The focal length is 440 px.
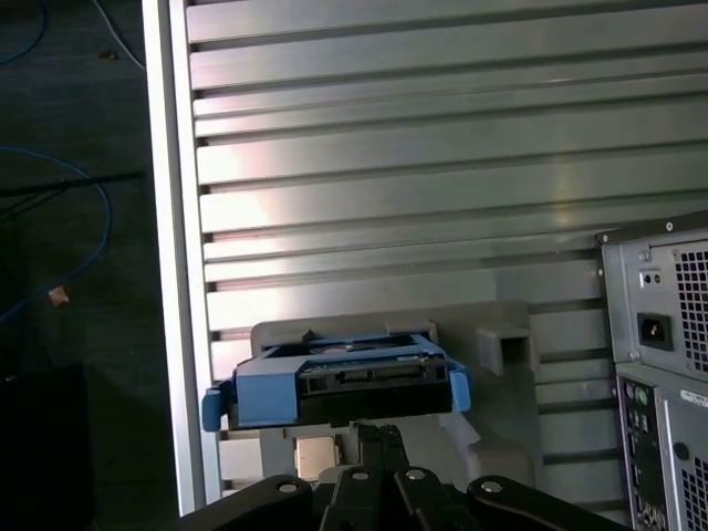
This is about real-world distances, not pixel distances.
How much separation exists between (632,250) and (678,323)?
6.3 centimetres

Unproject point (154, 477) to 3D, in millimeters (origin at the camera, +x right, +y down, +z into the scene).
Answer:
(-528, 547, 1145)

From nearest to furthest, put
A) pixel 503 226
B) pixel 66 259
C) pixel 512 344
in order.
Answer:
pixel 512 344
pixel 503 226
pixel 66 259

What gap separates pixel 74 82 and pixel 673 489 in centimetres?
151.0

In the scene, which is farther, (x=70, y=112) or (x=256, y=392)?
(x=70, y=112)

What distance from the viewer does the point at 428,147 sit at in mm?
351

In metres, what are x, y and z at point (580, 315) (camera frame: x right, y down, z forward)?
(0.179, 0.036, 0.344)

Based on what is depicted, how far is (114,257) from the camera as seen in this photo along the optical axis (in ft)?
3.854

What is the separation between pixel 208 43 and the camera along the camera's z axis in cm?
36.1

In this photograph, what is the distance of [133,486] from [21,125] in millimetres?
1038

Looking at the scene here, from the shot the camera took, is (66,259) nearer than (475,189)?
No

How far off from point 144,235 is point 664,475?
119.7cm

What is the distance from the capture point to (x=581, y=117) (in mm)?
348

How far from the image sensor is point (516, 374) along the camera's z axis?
339mm

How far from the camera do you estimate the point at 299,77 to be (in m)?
0.355

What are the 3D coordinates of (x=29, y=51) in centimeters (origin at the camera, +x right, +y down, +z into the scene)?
(-91.3, -61.5, 121.7)

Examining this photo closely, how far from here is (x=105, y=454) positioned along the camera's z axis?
1.151m

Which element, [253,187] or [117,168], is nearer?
[253,187]

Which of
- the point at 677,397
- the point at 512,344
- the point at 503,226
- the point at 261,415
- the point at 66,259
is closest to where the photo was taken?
the point at 261,415

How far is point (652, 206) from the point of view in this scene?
34.5cm

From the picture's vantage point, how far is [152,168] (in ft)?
3.889

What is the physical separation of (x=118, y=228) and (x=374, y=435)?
122.2 cm

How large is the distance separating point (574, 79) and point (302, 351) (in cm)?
30.3
